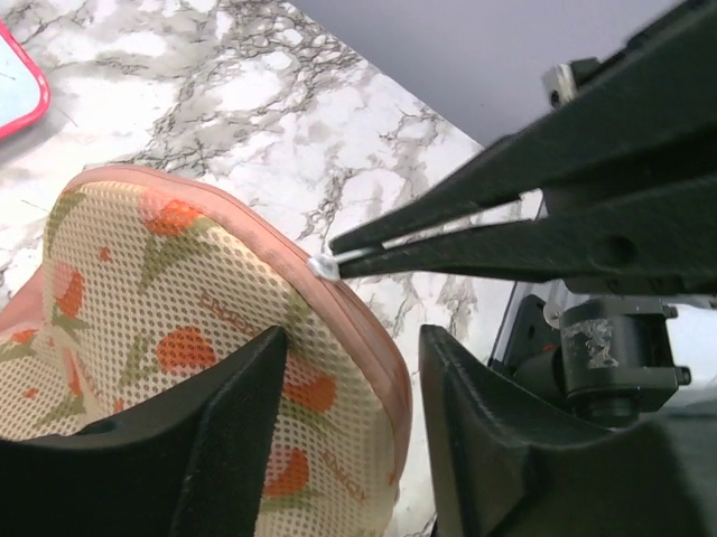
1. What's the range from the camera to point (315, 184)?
45.6 cm
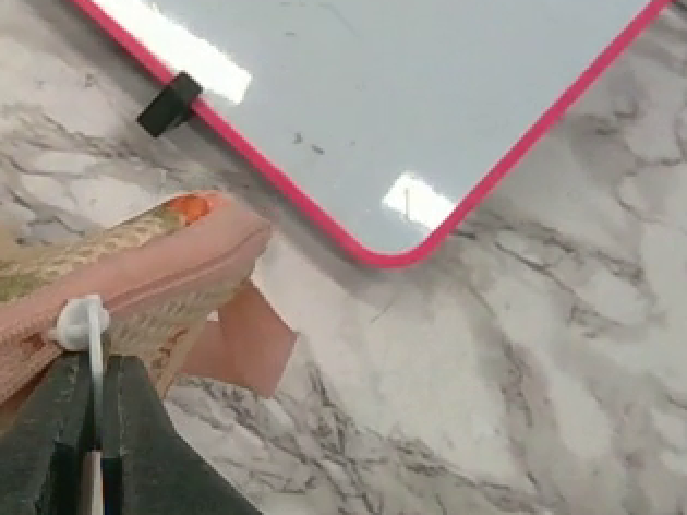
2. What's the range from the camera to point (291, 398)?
42.3 cm
